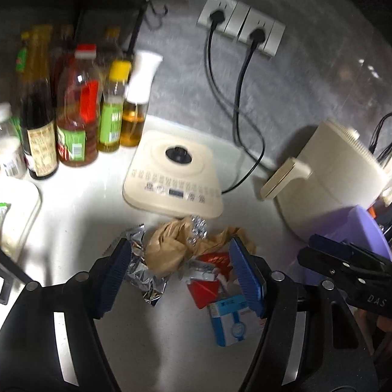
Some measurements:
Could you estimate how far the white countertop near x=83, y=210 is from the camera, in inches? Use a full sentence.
The depth of the white countertop near x=83, y=210 is 9.5 inches.
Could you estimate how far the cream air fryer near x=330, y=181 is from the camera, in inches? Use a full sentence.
The depth of the cream air fryer near x=330, y=181 is 11.8 inches.
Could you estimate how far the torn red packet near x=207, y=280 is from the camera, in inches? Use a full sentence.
The depth of the torn red packet near x=207, y=280 is 8.6 inches.
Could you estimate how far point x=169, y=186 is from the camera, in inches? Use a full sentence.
The depth of point x=169, y=186 is 12.1 inches.
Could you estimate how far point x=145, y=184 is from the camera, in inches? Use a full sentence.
The depth of point x=145, y=184 is 11.4 inches.
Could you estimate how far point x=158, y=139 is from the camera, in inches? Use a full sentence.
The depth of point x=158, y=139 is 15.6 inches.
